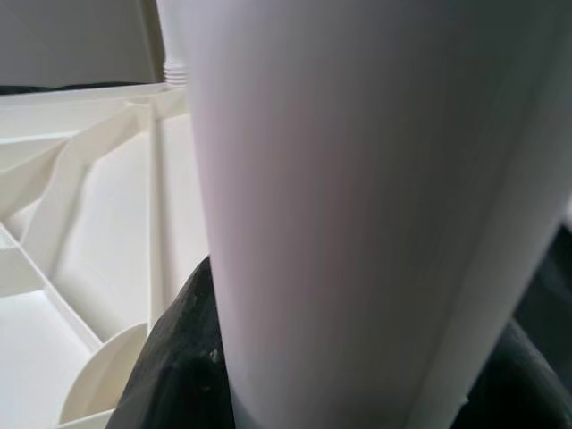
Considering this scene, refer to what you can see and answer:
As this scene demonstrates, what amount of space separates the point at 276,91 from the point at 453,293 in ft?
0.131

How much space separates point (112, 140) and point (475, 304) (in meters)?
0.382

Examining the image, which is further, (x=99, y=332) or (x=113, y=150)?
(x=113, y=150)

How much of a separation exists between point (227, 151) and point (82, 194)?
288 mm

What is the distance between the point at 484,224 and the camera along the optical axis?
0.169 feet

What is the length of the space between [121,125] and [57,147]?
0.223 feet

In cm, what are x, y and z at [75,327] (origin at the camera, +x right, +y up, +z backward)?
(-10.1, -5.8, -17.3)

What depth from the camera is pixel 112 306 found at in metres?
0.181

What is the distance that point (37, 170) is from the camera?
304mm

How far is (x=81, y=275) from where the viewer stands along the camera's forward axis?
206 millimetres

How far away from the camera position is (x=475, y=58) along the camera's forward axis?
1.59 inches

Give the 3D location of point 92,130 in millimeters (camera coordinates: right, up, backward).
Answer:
(-200, 80, -375)

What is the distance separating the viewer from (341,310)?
53mm

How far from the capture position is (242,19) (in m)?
0.040

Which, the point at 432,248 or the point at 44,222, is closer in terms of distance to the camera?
the point at 432,248

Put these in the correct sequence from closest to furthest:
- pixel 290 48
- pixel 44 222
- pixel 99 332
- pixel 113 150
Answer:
pixel 290 48, pixel 99 332, pixel 44 222, pixel 113 150

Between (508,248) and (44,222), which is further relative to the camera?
(44,222)

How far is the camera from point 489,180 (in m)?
0.048

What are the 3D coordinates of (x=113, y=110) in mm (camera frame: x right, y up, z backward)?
(-189, 107, -397)

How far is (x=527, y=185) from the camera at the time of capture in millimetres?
52

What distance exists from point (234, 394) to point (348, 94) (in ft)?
0.166

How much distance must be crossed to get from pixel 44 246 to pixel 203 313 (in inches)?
8.73

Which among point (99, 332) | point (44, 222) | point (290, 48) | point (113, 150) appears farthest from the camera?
point (113, 150)
